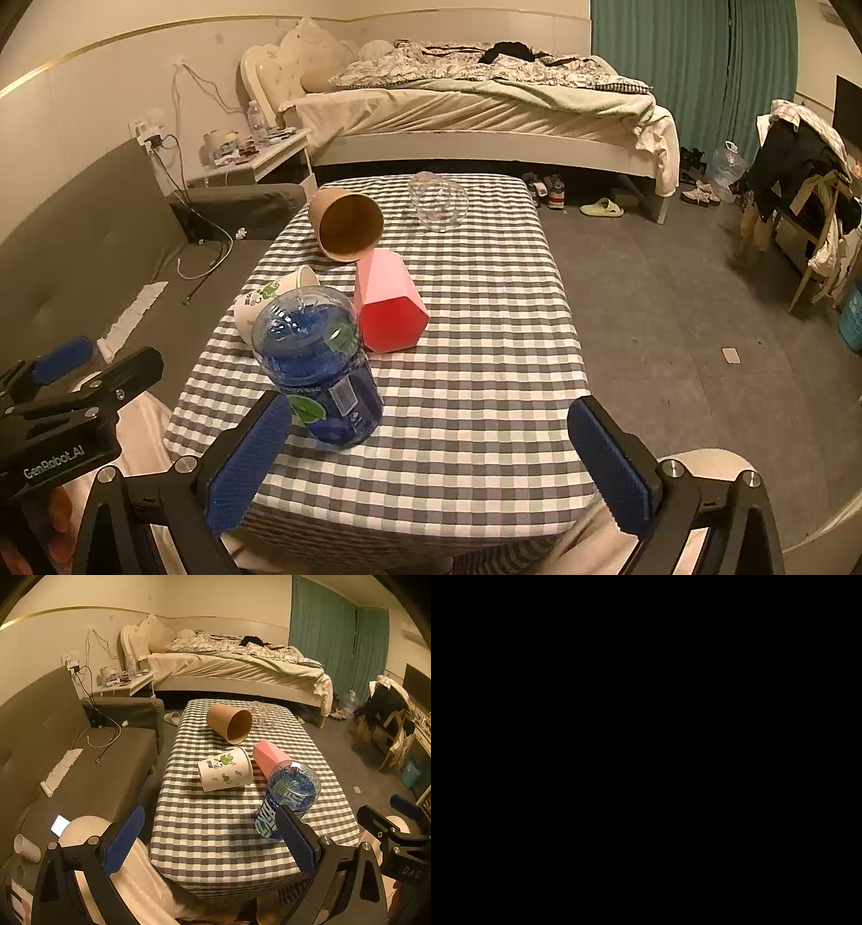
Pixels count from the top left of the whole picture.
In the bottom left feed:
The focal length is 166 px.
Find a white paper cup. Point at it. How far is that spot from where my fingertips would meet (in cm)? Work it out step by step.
Where the fingertips would meet: at (209, 801), depth ≈ 13.1 cm
White paper cup: at (225, 773), depth ≈ 26.0 cm
Forward = object depth - fingertip depth = 26.0 - 13.1 = 12.9 cm
Right of the fingertips ≈ 2.5 cm
Down from the fingertips ≈ -1.2 cm
Total distance = √(forward² + right² + down²) = √(12.9² + 2.5² + (-1.2)²) = 13.2 cm
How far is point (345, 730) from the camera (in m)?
1.638
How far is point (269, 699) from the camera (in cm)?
163.5
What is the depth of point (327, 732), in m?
1.540
